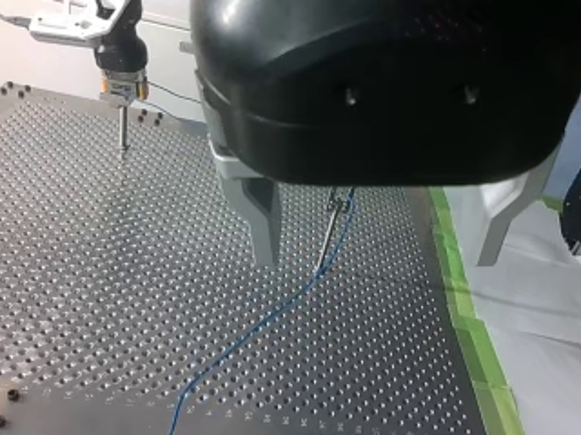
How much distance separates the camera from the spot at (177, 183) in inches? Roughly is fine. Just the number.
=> 36
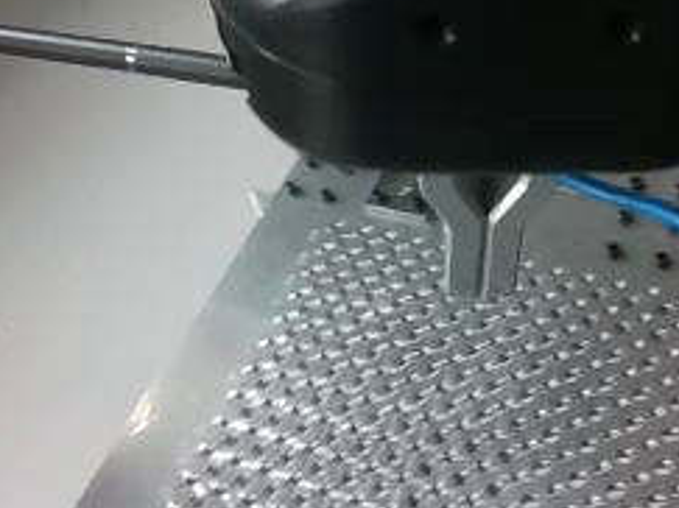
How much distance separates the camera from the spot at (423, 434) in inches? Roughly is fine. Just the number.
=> 19
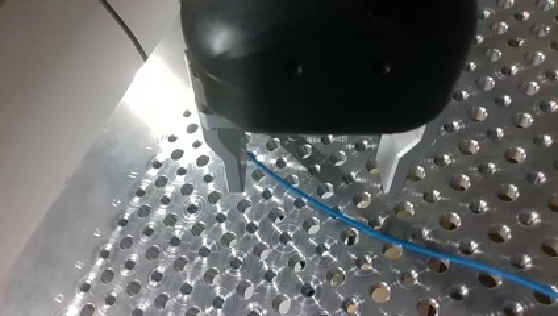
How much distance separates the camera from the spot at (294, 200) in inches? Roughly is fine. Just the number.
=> 8
